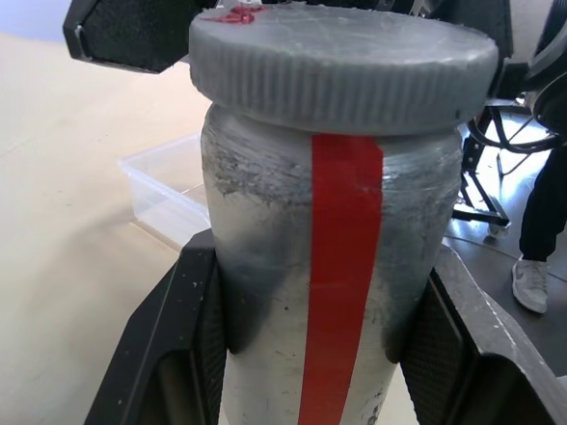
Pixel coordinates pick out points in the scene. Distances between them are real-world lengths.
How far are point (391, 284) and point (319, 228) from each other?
1.7 centimetres

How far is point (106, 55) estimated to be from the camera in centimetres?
7.0

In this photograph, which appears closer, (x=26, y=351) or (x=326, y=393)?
(x=326, y=393)

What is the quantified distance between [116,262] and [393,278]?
0.749 feet

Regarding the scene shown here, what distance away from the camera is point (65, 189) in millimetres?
312

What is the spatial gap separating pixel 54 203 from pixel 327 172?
30.2cm

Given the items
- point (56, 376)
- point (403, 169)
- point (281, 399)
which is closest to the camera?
point (403, 169)

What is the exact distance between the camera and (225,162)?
0.198 ft

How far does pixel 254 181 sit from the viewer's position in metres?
0.058

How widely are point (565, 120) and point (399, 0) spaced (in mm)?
216

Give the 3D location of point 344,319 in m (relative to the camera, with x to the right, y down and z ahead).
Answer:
(0.010, 0.018, 0.065)

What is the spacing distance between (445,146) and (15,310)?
9.29 inches

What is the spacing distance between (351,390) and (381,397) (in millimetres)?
17

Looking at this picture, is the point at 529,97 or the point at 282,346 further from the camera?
the point at 529,97

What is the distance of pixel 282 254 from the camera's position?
6.0cm

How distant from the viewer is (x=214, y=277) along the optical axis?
2.84 inches

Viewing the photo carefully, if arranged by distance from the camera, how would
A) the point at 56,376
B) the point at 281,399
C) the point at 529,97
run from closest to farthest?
the point at 281,399, the point at 56,376, the point at 529,97

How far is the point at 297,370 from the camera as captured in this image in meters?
0.072

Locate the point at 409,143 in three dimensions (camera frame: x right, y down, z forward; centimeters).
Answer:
(1.8, -1.0, 5.6)

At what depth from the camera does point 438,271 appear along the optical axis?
7.0 cm

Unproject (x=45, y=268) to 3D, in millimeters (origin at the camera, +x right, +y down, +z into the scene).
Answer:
(-149, 35, 235)

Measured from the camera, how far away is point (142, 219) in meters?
0.290

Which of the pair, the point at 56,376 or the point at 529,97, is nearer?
the point at 56,376
